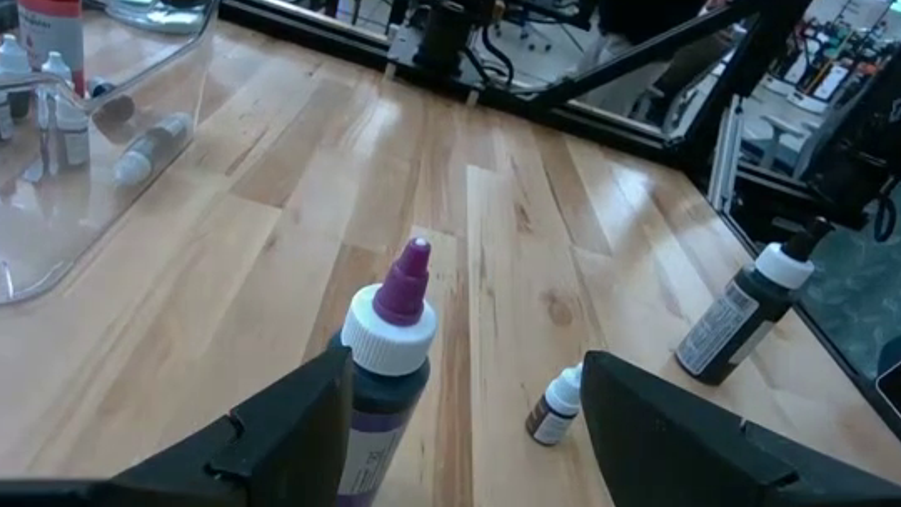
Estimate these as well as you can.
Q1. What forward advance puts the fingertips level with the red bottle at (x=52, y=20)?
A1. Approximately 284 millimeters.

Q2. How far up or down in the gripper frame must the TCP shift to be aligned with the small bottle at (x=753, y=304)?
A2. Down 64 millimeters.

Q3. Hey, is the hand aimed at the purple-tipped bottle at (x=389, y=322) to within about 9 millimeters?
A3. No.

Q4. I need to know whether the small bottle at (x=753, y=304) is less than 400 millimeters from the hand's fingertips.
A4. Yes.

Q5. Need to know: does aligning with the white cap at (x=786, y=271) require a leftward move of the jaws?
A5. No.

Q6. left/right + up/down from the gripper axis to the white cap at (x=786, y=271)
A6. Right 192 millimeters, down 41 millimeters.

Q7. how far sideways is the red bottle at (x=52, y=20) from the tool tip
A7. Left 254 millimeters.

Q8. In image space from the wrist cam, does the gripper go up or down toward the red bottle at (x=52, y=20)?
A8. Up.

